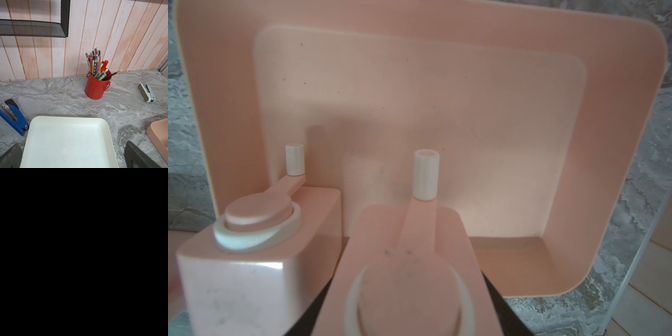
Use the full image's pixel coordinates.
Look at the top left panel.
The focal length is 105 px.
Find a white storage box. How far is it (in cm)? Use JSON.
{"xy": [68, 144], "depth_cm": 34.7}
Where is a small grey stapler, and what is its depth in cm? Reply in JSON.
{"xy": [146, 93], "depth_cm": 50.5}
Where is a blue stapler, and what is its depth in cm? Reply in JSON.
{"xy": [13, 116], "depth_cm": 37.1}
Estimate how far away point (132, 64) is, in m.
0.66
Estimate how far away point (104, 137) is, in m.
0.37
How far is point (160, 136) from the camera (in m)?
0.40
